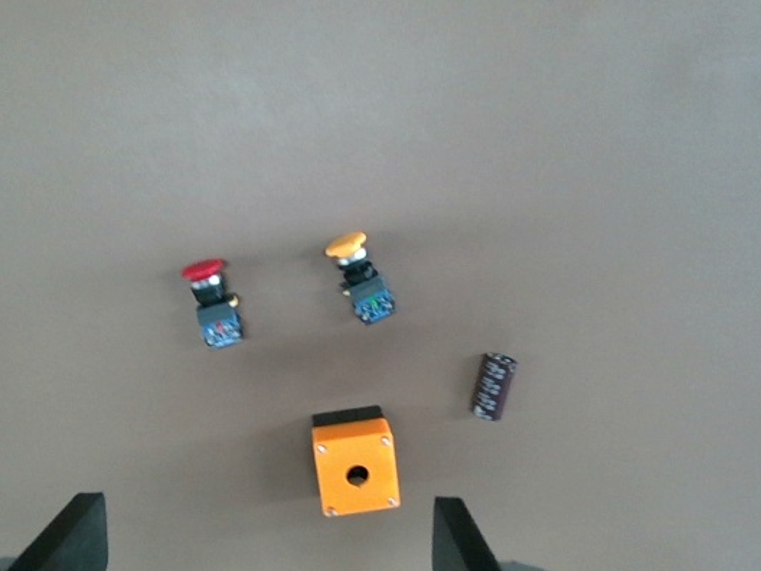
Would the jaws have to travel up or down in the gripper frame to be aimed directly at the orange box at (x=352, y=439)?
Down
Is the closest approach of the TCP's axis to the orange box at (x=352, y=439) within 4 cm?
No
